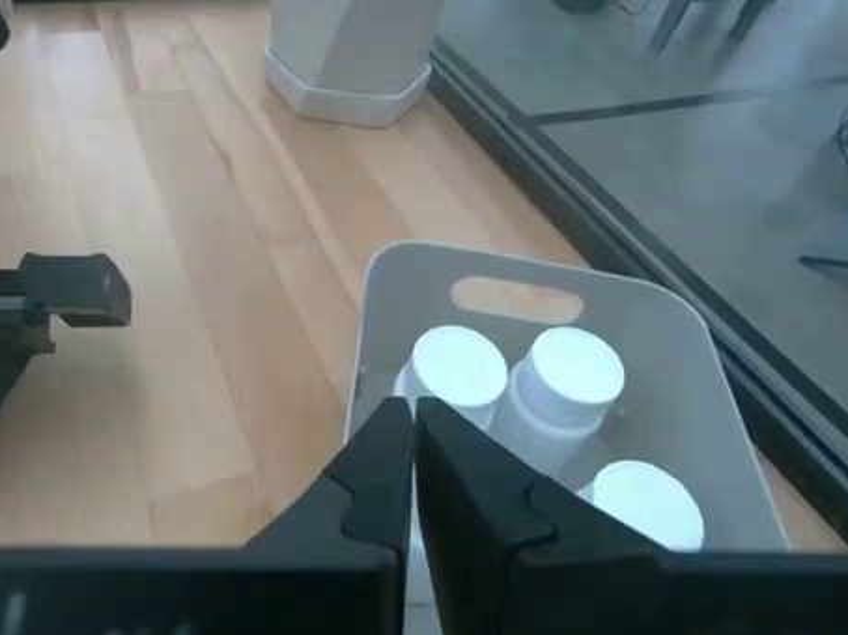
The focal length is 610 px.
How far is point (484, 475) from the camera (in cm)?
7.6
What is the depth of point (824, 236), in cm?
213.2
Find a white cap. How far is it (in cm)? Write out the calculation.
Location: (636, 492)
Edge pixels: (599, 471), (702, 531)
Size in the image = sqrt((702 - 599)**2 + (531 - 471)**2) = 119 px
Actual size ~ 3.7 cm
Distance from the camera = focal length * actual size / size in the image = 610 * 3.7 / 119 = 19.0 cm
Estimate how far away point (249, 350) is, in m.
0.306
